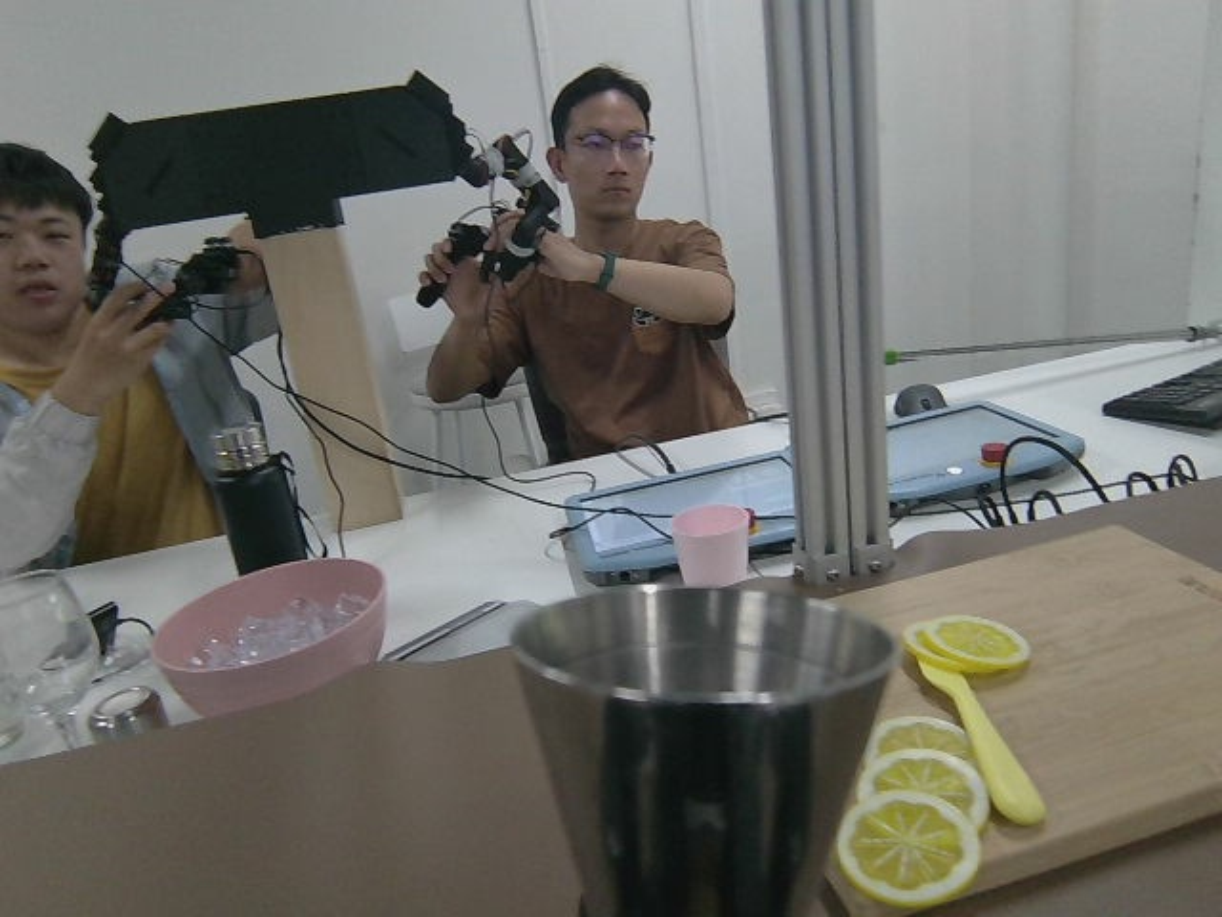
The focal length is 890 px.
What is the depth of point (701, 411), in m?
1.696
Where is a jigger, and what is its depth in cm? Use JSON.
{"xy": [701, 717], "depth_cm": 18.5}
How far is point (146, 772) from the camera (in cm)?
55.8
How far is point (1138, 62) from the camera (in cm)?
218.3
